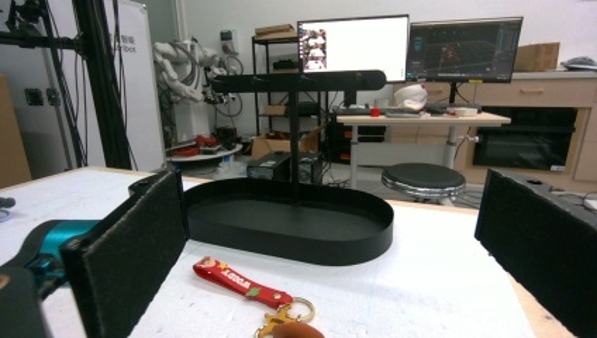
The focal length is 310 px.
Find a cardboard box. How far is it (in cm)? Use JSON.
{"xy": [538, 55], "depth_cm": 204.5}
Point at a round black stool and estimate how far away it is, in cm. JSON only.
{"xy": [428, 180], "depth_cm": 114.0}
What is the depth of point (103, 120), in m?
1.350
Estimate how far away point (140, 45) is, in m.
2.190
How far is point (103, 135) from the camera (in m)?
1.372
